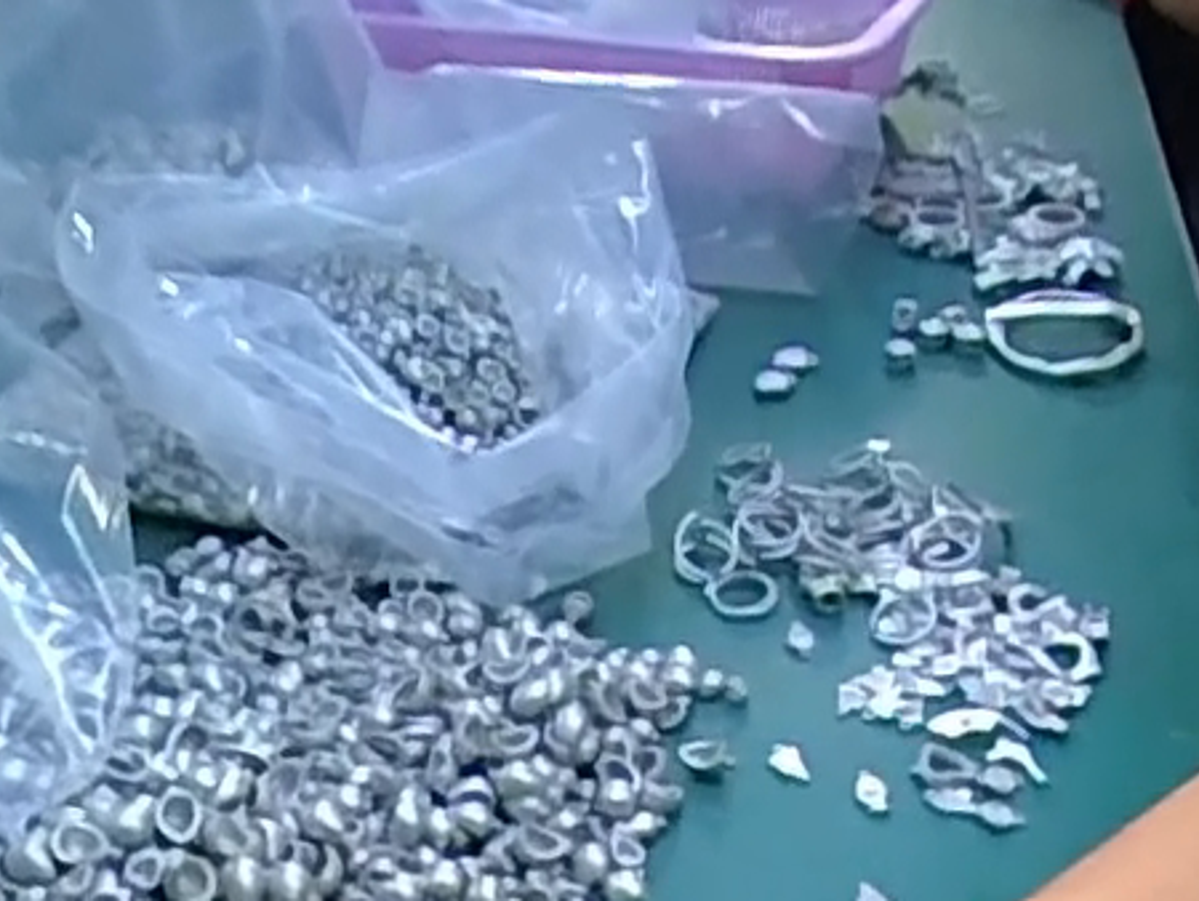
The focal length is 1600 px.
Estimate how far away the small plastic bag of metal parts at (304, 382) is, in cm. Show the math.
Edge pixels: (67, 290), (690, 294)
Actual size ~ 19.9 cm
Size in the image = sqrt((690 - 67)**2 + (294 - 290)**2) = 623 px
Distance from the camera = focal length * actual size / size in the image = 1600 * 19.9 / 623 = 51.1 cm
